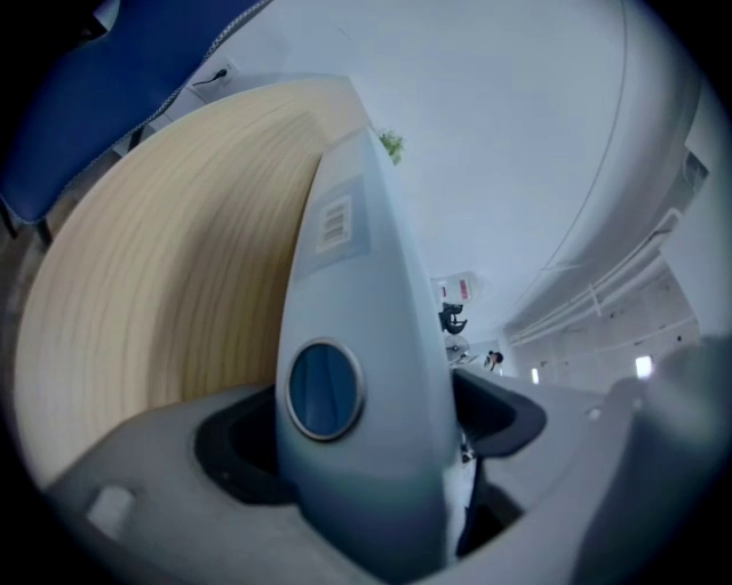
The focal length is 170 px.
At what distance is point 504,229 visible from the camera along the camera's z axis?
108.8cm

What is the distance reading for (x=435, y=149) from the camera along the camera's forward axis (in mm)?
648

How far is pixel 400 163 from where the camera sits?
72.7 cm

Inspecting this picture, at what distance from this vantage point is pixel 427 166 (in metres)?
0.732

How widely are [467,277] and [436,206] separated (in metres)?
1.064

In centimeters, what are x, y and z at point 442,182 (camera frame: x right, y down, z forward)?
(38.4, -59.7, 81.0)

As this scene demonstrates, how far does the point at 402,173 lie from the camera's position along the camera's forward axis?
0.773 meters

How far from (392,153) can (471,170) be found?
528 millimetres

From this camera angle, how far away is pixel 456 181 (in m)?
0.795

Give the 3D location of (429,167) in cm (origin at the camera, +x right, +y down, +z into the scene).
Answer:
(29.2, -62.8, 73.7)

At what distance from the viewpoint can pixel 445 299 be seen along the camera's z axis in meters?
1.808

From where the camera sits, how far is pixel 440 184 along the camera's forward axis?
32.48 inches

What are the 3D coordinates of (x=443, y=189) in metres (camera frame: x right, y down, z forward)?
(0.404, -0.580, 0.850)

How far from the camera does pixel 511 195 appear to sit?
824mm

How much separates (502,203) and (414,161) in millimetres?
666

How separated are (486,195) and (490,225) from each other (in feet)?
0.959
